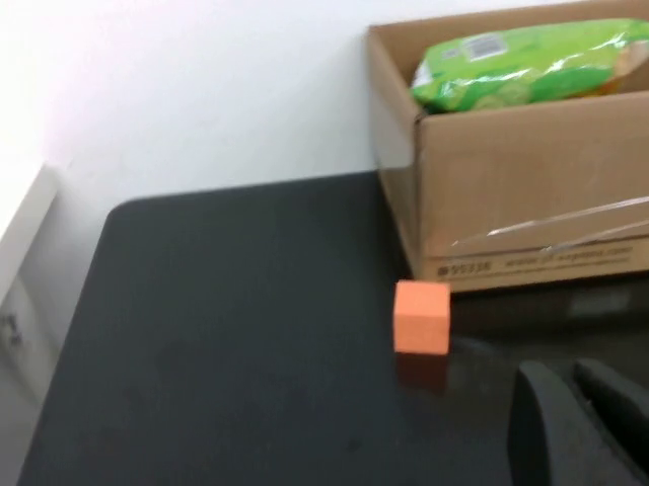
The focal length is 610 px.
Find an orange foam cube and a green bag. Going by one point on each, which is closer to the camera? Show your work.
Orange foam cube: pixel (422, 303), depth ≈ 42.6 cm
Green bag: pixel (558, 61), depth ≈ 49.0 cm
Comparison: 42.6 < 49.0
Closer: orange foam cube
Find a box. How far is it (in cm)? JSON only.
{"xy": [521, 194], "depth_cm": 42.6}
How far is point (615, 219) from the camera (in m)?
0.447
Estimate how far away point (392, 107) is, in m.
0.479
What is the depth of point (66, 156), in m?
0.620
